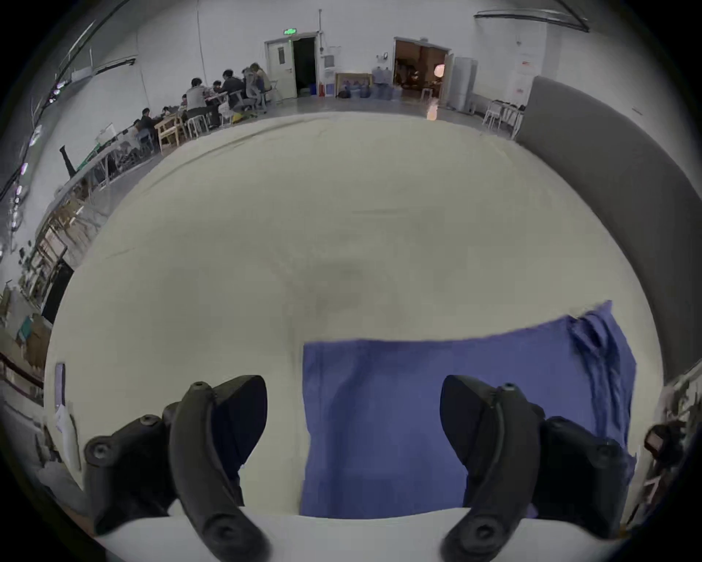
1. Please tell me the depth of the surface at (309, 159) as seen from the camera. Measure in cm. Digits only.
42
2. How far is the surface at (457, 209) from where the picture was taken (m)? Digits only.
0.31
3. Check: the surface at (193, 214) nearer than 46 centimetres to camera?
Yes
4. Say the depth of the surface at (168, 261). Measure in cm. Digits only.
25
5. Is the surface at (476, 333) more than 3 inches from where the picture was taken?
Yes
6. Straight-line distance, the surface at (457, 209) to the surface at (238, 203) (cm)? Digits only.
38
